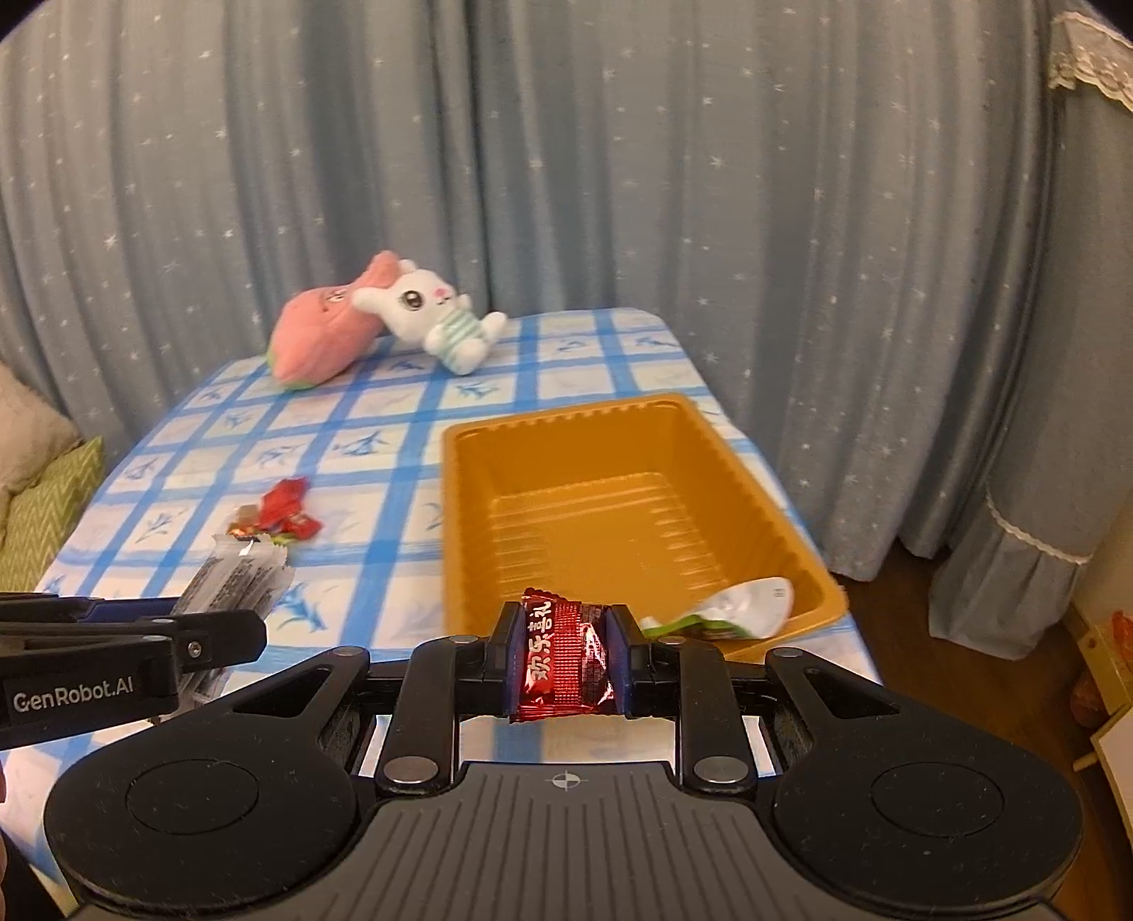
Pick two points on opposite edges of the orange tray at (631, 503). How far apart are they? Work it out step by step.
Physical size ≈ 21.8 cm
Edge pixels: (443, 527), (793, 527)
Size in the image = 793 − 443 = 350 px
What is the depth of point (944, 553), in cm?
128.9
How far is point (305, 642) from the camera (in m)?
0.334
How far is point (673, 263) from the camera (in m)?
0.856
